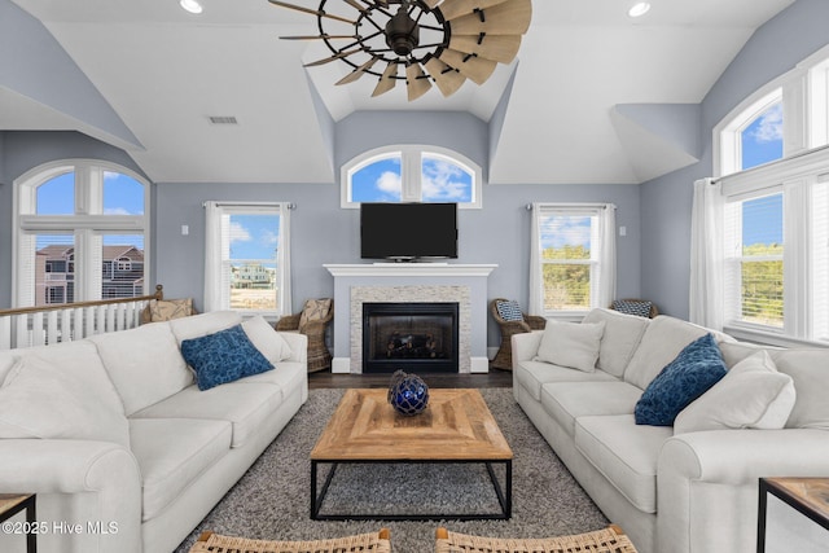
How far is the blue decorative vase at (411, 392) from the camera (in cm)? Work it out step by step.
Edge pixels: (402, 370), (403, 415)
Actual span: about 26.6 cm
Span in the image = sqrt((403 - 402)^2 + (415 - 370)^2) = 45 px
Focal length: about 370 px
Depth = focal length * actual span / span in the image = 370 * 26.6 / 45 = 218.7 cm
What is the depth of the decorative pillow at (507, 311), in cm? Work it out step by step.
Edge pixels: (496, 310), (521, 310)
Actual span: about 33.7 cm
Span in the image = 521 - 496 = 25 px
Depth = focal length * actual span / span in the image = 370 * 33.7 / 25 = 498.8 cm
